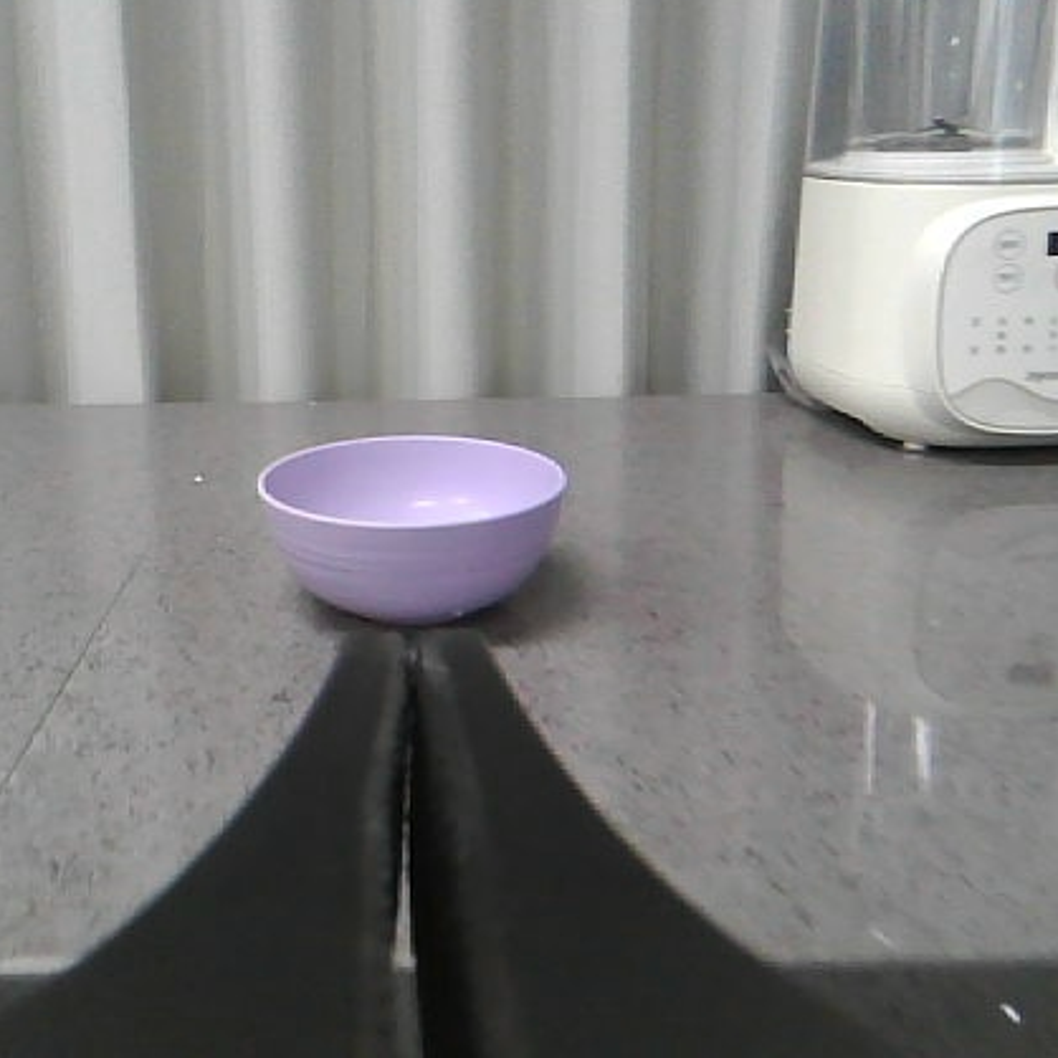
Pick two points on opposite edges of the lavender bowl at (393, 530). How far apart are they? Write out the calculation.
True span ≈ 11.4 cm
Endpoints: (272, 530), (553, 530)
Span in the image = 553 − 272 = 281 px
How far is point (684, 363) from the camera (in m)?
0.983
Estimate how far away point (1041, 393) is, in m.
0.730
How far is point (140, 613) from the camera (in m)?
0.545
